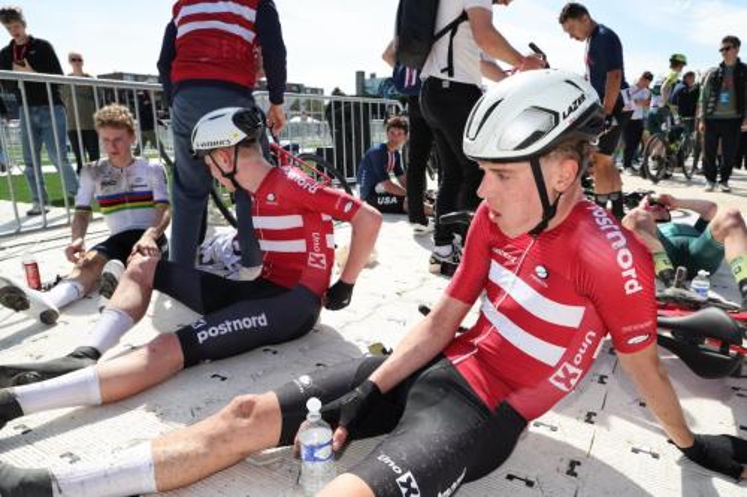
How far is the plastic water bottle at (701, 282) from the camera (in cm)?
355.5
